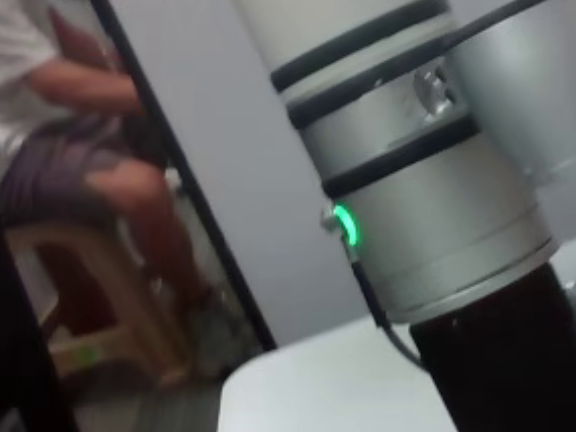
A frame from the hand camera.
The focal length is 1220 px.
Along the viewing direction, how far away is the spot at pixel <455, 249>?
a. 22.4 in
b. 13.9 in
b
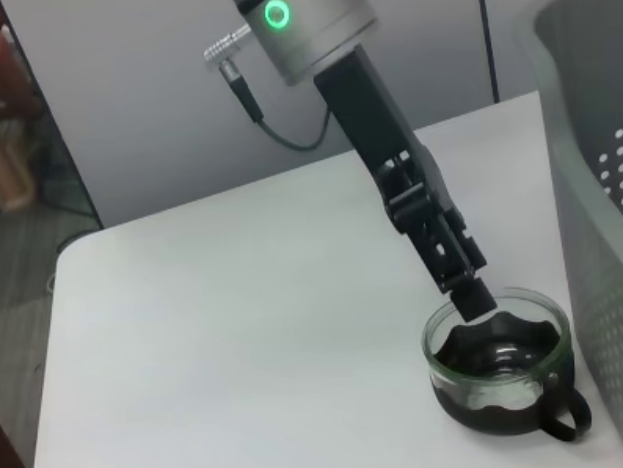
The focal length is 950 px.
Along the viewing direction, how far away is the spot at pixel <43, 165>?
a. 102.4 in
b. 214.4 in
a
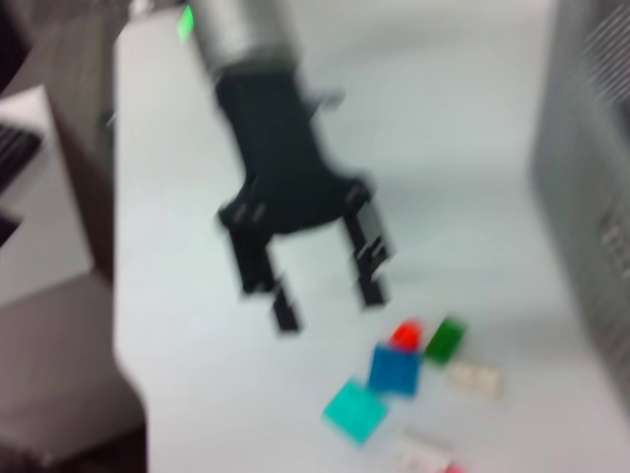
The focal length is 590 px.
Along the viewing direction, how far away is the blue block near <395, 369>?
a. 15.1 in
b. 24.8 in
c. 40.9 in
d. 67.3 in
a
